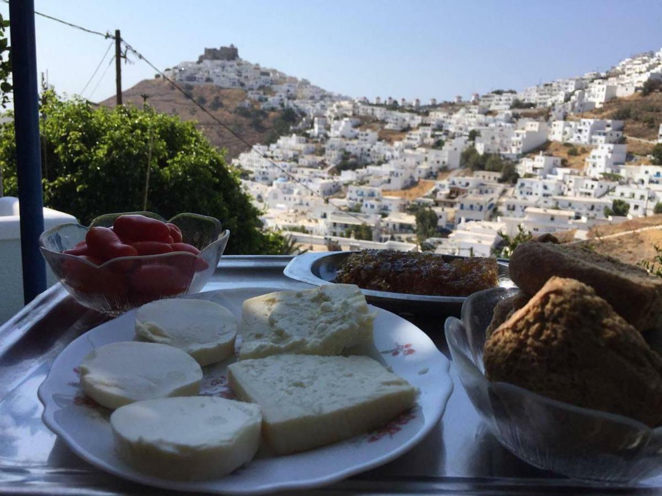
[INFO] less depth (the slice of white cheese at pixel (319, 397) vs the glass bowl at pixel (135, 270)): The slice of white cheese.
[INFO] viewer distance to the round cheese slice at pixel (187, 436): 47.1 cm.
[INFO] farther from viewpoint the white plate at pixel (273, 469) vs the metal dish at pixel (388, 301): The metal dish.
